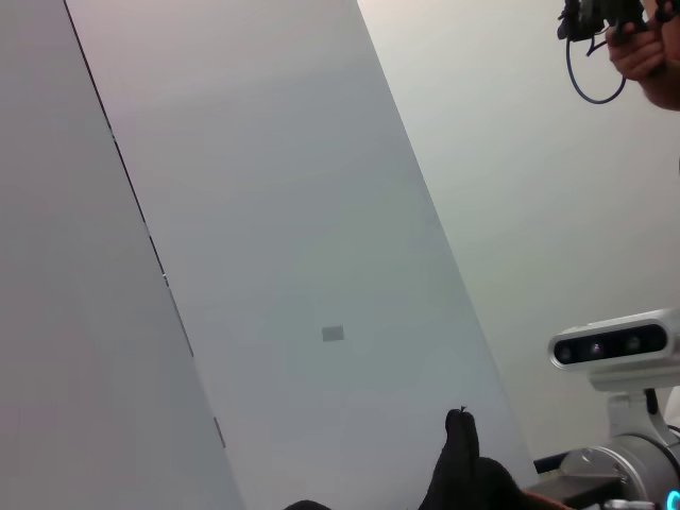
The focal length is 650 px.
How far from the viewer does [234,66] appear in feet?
3.145

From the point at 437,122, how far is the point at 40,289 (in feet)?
4.347

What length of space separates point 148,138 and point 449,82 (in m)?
1.085

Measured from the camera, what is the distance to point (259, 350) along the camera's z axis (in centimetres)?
92.4

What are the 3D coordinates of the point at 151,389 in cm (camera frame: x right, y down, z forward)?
(-23.1, 16.7, 82.8)

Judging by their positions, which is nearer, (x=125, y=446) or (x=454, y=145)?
(x=125, y=446)

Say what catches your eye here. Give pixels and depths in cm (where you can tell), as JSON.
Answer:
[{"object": "looping cable", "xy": [588, 80]}, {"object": "small grey rectangle", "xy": [332, 333], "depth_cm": 92.3}]

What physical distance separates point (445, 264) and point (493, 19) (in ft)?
3.659

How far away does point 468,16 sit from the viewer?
1787 millimetres

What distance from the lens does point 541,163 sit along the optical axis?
70.08 inches

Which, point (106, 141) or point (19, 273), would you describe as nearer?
point (19, 273)

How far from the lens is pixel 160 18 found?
96.7cm

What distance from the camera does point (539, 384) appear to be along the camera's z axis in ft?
5.960

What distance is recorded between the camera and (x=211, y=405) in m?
0.920

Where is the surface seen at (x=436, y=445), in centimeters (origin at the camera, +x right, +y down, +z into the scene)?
(14.4, 26.2, 90.6)

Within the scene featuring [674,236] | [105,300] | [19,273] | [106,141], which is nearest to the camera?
[19,273]

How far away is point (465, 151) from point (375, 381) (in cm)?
105.6

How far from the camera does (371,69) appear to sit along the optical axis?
0.955 m
